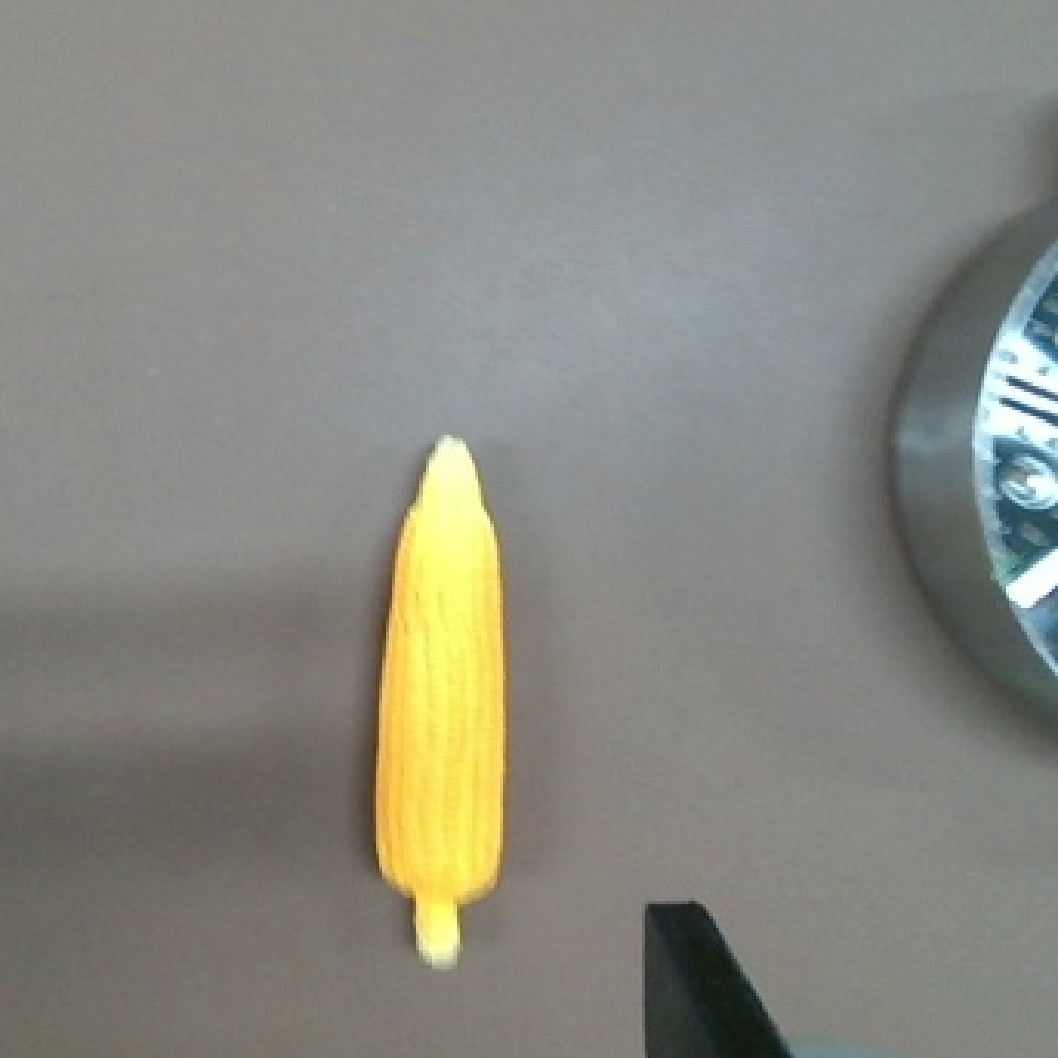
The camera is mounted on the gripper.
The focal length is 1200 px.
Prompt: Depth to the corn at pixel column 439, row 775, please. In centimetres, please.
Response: 45.7

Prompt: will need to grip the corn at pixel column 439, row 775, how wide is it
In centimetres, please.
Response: 4.8

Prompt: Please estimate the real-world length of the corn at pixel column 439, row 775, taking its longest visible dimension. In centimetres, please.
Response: 21.2

